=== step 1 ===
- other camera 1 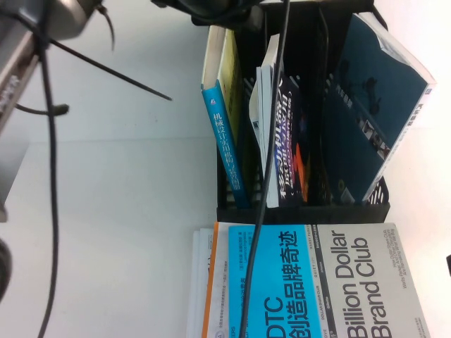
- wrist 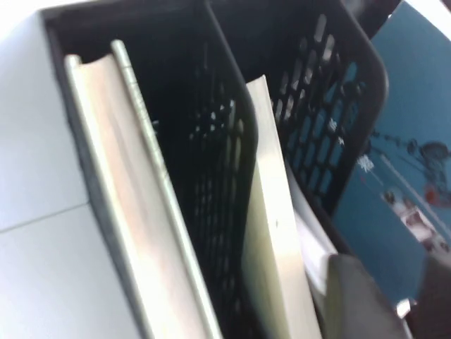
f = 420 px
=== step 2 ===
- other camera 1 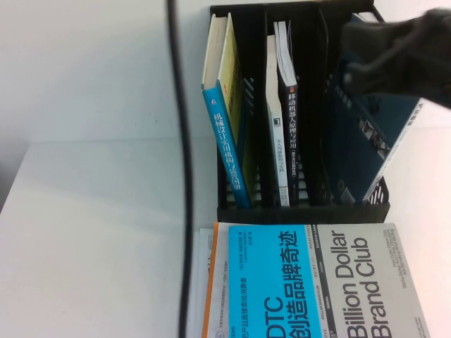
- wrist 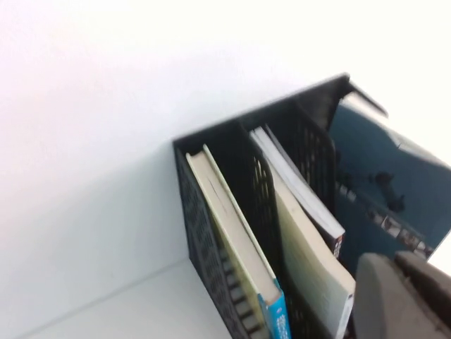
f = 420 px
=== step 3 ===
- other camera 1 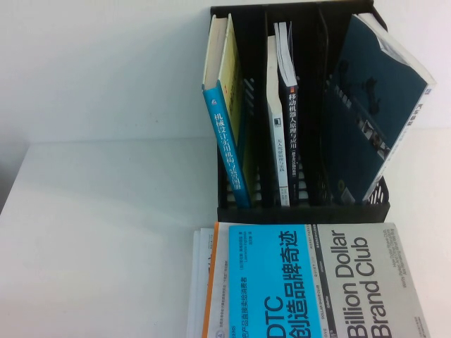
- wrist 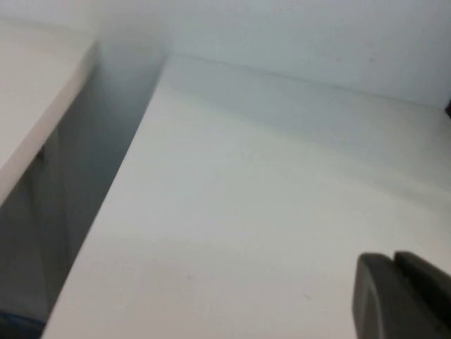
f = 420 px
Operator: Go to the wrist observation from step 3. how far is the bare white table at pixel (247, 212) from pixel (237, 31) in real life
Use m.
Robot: 0.287 metres
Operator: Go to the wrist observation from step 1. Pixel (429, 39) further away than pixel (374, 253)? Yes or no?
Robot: no
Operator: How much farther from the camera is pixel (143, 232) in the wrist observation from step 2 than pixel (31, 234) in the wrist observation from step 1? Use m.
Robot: 0.164 metres
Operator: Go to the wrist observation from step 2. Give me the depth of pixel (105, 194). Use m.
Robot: 0.530 metres
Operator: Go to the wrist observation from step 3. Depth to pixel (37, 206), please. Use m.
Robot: 0.644 metres
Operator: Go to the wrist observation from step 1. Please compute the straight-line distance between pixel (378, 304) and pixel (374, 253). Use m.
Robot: 0.354 metres
